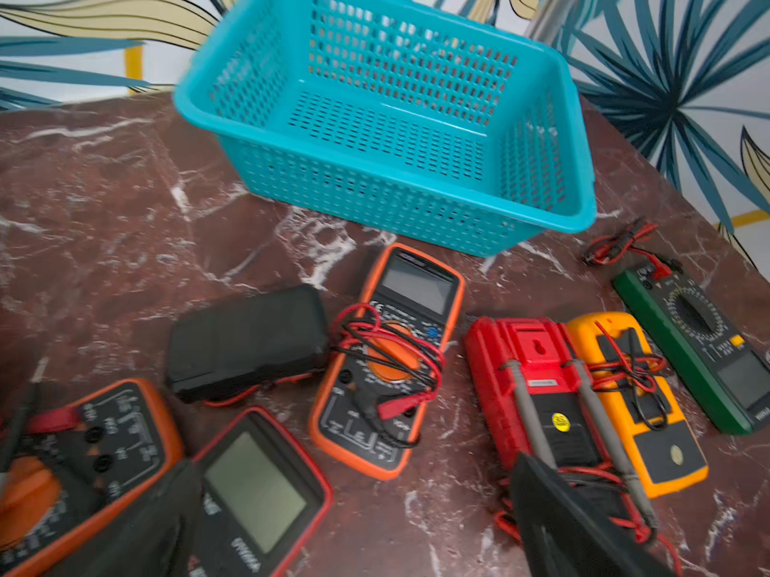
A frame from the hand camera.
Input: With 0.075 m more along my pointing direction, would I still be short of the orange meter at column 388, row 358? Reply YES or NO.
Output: YES
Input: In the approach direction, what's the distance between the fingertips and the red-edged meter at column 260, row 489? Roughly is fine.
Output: Estimated 7 cm.
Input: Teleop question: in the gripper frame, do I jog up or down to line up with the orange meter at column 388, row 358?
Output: Go down.
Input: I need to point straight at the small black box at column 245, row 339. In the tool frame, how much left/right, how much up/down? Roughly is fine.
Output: Go 8 cm left and 5 cm down.
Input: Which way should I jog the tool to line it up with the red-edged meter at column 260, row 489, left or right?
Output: Left, judging by the image.
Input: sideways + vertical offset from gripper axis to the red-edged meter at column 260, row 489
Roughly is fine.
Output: Go 6 cm left and 12 cm down.
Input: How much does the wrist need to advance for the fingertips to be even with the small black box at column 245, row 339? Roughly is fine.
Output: Something like 13 cm.
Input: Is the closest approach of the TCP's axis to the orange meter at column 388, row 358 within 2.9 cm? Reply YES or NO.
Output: NO
